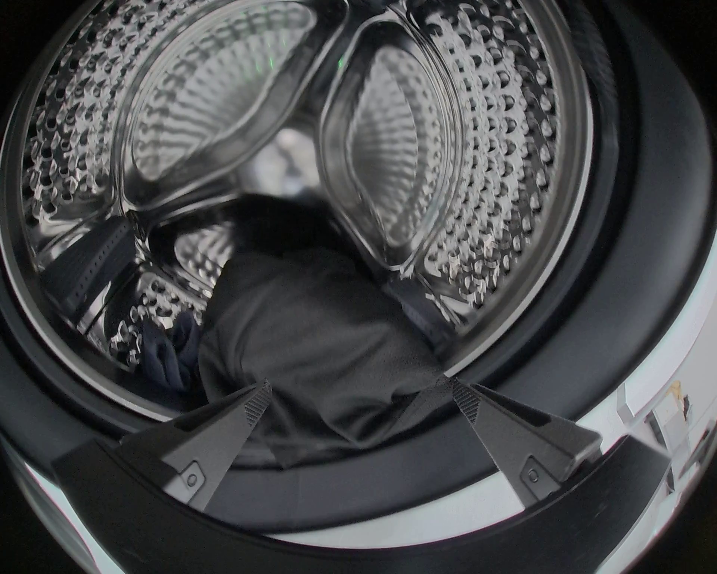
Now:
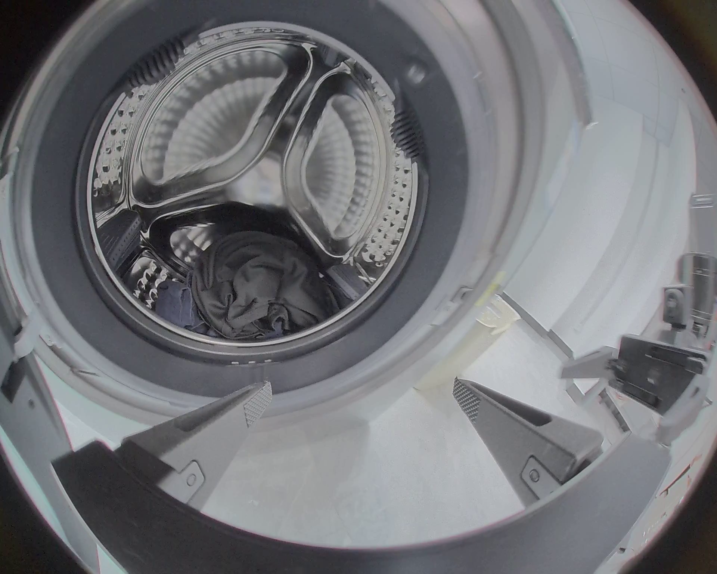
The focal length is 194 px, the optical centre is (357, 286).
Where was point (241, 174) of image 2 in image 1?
[255, 152]
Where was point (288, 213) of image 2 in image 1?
[328, 208]
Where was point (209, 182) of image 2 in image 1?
[215, 170]
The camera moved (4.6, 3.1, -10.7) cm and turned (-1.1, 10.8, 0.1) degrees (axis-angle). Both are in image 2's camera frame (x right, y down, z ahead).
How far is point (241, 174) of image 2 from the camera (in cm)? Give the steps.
Same point in image 1: (255, 152)
Lens distortion: too large to triangulate
Estimated depth ≈ 25.4 cm
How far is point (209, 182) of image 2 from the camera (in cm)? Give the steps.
Same point in image 1: (215, 170)
Lens distortion: too large to triangulate
Estimated depth ≈ 24.3 cm
